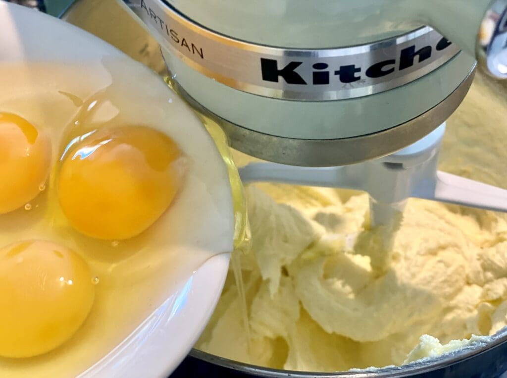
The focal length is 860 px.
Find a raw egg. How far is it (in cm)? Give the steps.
Pixel: (119, 182)
Edges: (65, 213), (177, 147)
Apparent size = sqrt((177 - 65)**2 + (213 - 147)**2) = 130 px
True size ~ 4.1 cm
Depth = focal length * true size / apparent size = 860 * 4.1 / 130 = 27.1 cm
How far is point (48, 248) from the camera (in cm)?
26.7
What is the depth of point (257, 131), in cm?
26.8
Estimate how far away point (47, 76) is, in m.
0.288
